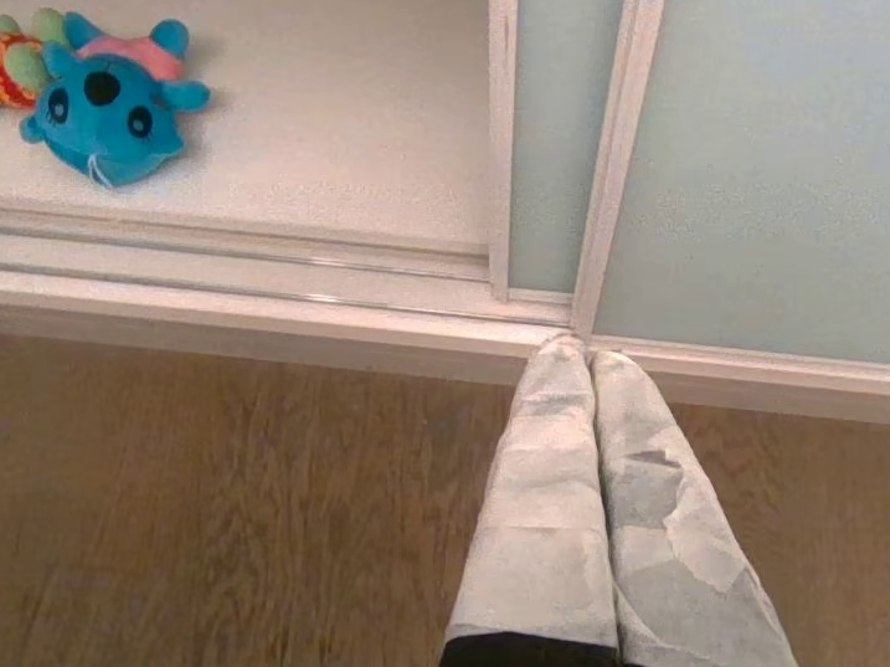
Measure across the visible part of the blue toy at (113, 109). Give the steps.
Actual size ≈ 12.0 cm
Edges: (90, 177), (131, 58)
Size in pixels = √((131 − 90)² + (177 − 58)²) = 126 px
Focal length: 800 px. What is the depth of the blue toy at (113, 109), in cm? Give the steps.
Depth = focal length × actual size / size in pixels = 800 × 12.0 / 126 = 76.2 cm
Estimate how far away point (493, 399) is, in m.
0.811
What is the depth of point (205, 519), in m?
0.749
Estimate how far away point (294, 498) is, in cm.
76.2
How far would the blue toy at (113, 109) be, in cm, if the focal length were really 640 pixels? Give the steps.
Depth = focal length × actual size / size in pixels = 640 × 12.0 / 126 = 61.0 cm
